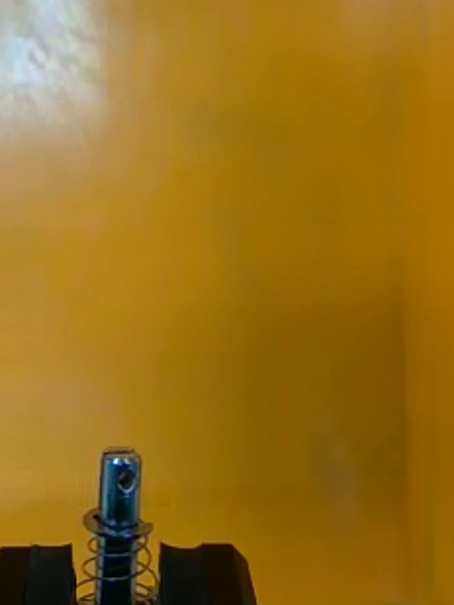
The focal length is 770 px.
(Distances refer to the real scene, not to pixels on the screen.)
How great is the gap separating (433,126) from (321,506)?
0.409 ft

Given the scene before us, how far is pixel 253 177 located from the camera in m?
0.223

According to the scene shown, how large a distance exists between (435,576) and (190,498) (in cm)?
7.6

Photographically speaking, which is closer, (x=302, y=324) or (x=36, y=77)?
(x=36, y=77)

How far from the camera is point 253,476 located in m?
0.253

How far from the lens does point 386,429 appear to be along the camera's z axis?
0.827 ft

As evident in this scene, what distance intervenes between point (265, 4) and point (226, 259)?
0.241 feet

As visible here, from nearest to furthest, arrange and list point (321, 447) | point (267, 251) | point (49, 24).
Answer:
point (49, 24) → point (267, 251) → point (321, 447)

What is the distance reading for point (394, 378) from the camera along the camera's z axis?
247 millimetres

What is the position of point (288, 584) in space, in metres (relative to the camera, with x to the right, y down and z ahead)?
(0.019, 0.090, 0.267)

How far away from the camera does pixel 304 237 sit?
0.754 ft

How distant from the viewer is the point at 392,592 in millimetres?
271

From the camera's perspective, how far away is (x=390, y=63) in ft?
0.711

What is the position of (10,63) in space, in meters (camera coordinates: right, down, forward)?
(-0.060, -0.067, 0.204)

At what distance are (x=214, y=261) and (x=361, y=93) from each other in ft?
0.209

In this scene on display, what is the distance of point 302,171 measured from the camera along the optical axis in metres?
0.224

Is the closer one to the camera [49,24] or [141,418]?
[49,24]

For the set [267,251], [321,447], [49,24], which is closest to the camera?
[49,24]

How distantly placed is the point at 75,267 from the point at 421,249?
0.327ft

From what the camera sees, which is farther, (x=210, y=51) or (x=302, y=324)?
(x=302, y=324)

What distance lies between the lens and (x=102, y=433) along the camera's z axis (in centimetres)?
24.4

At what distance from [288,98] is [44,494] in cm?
14.4

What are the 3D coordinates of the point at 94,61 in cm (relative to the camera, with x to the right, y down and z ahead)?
(-3.7, -6.7, 20.7)
